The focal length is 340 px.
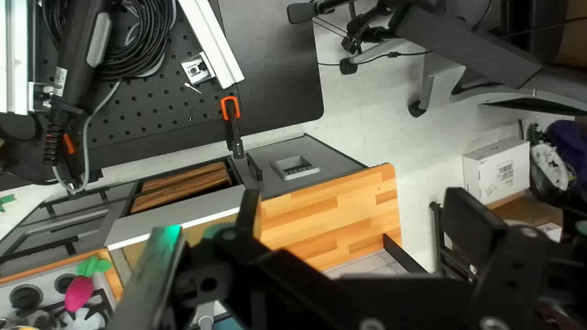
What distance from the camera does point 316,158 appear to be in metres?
1.038

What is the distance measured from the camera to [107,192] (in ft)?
3.951

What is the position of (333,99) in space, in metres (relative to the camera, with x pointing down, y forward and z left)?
(-0.267, 1.348, -0.157)

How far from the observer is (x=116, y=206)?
1054 mm

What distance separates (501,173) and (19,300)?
1.715m

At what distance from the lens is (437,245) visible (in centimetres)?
166.9

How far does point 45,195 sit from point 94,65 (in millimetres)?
1031

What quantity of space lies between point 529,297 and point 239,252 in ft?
0.256

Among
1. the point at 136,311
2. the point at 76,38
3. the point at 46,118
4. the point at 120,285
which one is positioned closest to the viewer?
the point at 136,311

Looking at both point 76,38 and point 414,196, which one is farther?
point 414,196

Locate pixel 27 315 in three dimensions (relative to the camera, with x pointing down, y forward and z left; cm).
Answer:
(31.8, 71.8, 56.7)

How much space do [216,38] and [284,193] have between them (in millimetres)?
417

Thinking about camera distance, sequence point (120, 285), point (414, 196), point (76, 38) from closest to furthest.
point (76, 38), point (120, 285), point (414, 196)

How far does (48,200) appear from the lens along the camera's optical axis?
1159mm

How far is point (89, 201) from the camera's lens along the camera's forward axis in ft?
3.726

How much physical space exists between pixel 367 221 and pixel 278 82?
476 millimetres

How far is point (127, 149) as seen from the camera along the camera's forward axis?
1.859ft

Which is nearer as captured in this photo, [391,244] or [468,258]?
[468,258]

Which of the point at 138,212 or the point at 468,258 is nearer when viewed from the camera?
the point at 468,258

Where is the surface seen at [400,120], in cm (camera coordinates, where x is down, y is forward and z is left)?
(-19.6, 144.5, -45.8)

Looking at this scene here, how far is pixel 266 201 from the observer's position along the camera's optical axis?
2.660ft

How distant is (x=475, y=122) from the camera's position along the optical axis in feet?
5.041

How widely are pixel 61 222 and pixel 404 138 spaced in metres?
1.297
